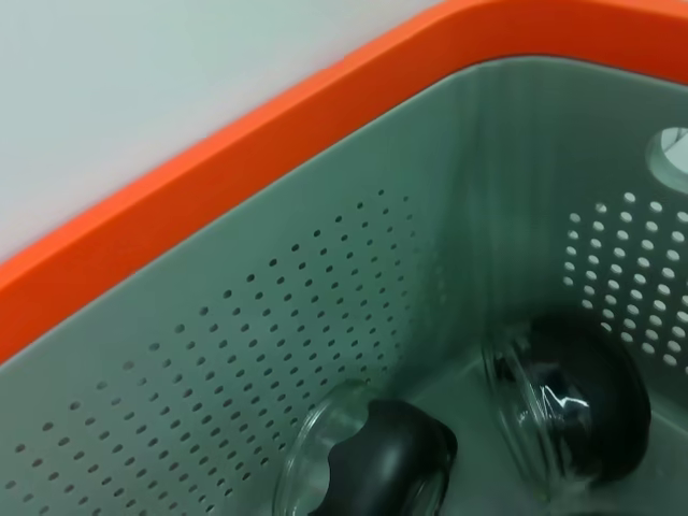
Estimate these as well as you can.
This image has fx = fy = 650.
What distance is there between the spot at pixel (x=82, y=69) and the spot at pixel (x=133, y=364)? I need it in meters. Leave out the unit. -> 0.096
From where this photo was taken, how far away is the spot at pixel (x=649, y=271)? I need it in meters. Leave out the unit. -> 0.264
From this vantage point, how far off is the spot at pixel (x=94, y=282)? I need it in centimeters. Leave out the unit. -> 19.5
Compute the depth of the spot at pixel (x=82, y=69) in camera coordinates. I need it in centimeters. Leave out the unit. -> 17.7
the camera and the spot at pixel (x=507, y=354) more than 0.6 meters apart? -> no
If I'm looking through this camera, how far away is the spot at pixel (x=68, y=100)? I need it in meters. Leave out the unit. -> 0.178
